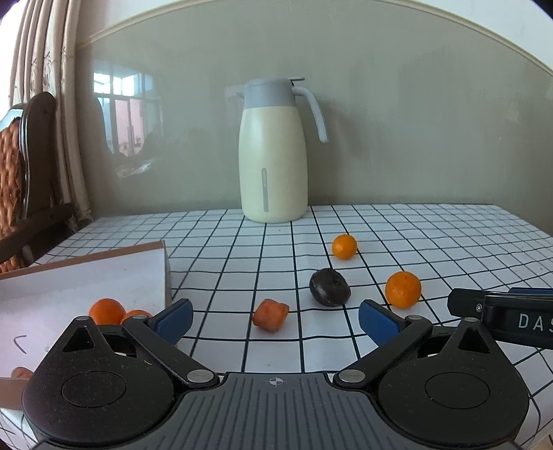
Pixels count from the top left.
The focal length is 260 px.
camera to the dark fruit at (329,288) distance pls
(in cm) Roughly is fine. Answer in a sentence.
In this image, the depth of the dark fruit at (329,288) is roughly 25 cm.

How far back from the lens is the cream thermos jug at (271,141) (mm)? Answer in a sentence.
The range from the camera to the cream thermos jug at (271,141) is 433 mm.

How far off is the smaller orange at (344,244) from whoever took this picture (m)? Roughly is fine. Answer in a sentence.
In this image, the depth of the smaller orange at (344,244) is roughly 0.34 m.

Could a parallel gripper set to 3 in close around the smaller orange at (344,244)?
yes

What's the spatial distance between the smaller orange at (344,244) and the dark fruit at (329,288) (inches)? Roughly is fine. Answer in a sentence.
The estimated distance from the dark fruit at (329,288) to the smaller orange at (344,244) is 4 in.

